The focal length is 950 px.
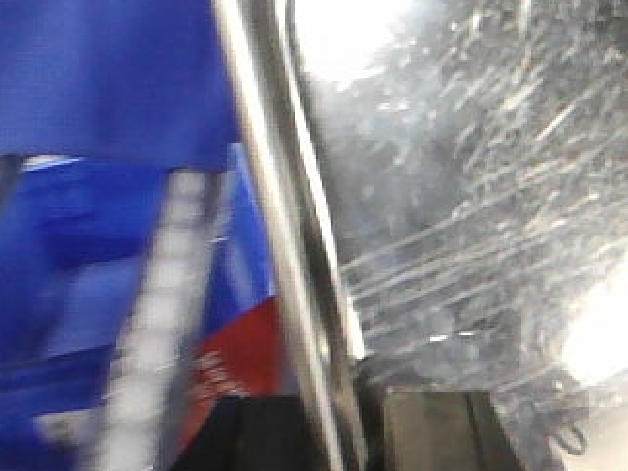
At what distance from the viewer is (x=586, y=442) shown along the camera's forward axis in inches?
5.18

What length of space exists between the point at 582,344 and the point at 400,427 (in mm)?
36

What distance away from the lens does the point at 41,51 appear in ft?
2.027

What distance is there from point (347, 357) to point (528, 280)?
2.6cm

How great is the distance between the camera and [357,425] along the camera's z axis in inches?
4.44

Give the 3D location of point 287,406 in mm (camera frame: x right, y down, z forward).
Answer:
(-3, 20, 113)

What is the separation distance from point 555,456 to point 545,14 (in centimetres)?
6.2

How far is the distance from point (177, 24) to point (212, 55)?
29 millimetres

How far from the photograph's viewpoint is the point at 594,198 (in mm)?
128

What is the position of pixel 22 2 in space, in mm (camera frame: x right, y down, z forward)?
(-181, -145, 596)

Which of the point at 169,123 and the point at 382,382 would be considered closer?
the point at 382,382

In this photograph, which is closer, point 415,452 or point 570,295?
point 415,452

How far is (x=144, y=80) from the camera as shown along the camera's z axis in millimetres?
627

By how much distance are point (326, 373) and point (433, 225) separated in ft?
0.089

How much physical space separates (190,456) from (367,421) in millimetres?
22

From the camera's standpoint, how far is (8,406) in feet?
3.476

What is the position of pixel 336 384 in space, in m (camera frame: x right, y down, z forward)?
(0.003, 0.017, 0.113)

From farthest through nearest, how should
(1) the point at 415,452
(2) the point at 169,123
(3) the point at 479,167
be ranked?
(2) the point at 169,123, (3) the point at 479,167, (1) the point at 415,452

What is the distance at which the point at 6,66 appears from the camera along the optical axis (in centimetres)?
62.8

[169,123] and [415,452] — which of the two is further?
[169,123]

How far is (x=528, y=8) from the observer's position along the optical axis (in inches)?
5.14

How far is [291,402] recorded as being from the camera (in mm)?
114

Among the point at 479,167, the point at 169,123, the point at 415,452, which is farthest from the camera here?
the point at 169,123
